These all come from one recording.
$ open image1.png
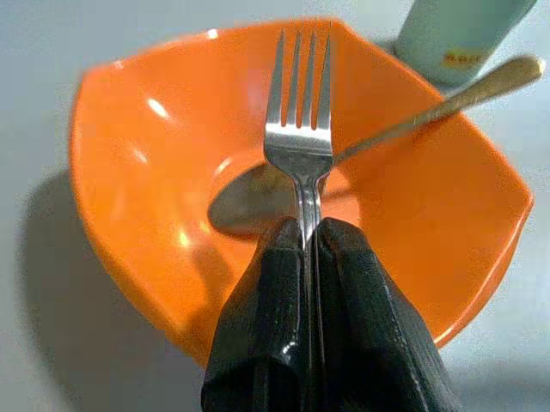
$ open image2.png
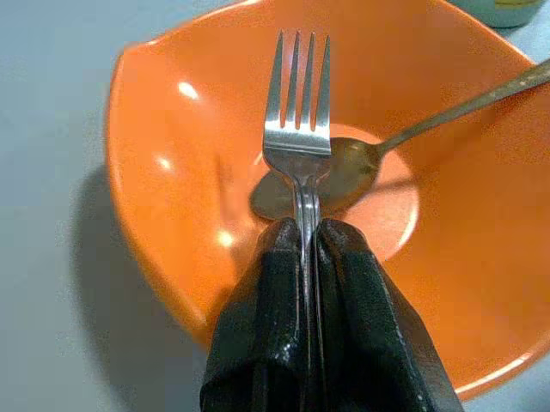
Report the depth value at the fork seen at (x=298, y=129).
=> 14.1 centimeters
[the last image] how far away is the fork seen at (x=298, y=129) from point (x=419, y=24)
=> 9.3 centimeters
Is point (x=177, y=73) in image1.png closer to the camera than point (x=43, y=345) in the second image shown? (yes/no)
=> no
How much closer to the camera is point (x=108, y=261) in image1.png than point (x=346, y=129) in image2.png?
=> 7.9 centimeters
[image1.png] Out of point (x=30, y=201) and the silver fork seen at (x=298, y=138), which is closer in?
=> the silver fork seen at (x=298, y=138)
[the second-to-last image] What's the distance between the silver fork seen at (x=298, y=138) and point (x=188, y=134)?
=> 7.5 centimeters
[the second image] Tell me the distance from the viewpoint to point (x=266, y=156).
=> 13.8 centimeters
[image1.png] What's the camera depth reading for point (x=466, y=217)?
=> 16.4 centimeters
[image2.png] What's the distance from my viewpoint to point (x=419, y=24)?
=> 17.4 centimeters
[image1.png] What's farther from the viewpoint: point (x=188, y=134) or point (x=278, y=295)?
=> point (x=188, y=134)
